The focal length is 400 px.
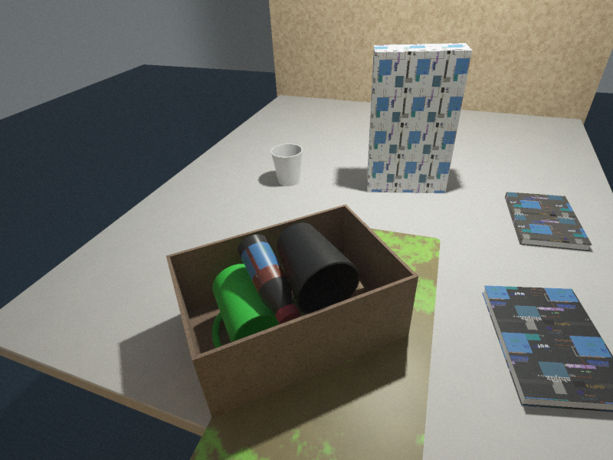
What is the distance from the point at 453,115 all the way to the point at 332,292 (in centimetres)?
48.6

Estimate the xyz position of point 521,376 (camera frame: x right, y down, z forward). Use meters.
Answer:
(0.279, 0.190, 0.517)

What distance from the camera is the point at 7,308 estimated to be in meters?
0.681

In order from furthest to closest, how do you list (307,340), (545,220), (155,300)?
(545,220), (155,300), (307,340)

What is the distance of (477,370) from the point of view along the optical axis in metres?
0.546

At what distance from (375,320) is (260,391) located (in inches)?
6.97

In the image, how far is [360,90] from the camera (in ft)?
4.674

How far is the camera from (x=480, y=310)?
2.071 feet

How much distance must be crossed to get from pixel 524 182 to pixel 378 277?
54.1 centimetres

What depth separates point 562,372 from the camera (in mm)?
520

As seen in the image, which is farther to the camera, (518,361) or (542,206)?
(542,206)

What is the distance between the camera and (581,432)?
47.4 centimetres

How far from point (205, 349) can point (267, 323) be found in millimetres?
97

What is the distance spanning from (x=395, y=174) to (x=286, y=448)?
620mm

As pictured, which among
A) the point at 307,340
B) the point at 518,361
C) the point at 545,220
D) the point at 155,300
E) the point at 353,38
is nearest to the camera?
the point at 307,340

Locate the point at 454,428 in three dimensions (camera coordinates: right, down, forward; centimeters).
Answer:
(18.0, 24.1, 48.4)

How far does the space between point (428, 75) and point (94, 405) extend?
161.6cm

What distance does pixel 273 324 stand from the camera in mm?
586

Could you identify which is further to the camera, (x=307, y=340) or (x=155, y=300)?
(x=155, y=300)

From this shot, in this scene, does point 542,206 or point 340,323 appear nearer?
point 340,323

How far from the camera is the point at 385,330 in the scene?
56.4 centimetres

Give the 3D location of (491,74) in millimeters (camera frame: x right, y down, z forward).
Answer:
(580, -486, 1248)

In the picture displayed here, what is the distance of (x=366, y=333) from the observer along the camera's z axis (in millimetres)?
550
